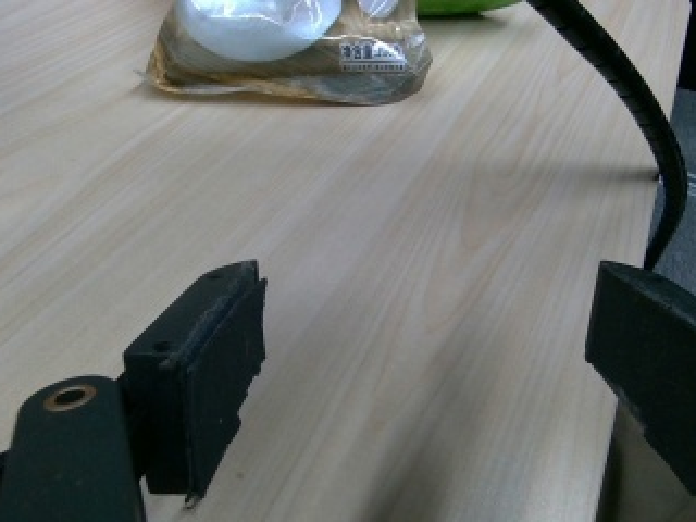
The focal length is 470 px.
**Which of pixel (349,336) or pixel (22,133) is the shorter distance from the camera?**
Pixel (349,336)

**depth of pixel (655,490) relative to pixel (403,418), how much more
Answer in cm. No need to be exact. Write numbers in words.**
Eight centimetres

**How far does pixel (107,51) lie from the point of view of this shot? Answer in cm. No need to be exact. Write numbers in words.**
Twenty-seven centimetres

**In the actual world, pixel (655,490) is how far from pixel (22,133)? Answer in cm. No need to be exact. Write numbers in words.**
Thirty-five centimetres

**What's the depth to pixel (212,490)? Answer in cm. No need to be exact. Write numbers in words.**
Fourteen centimetres

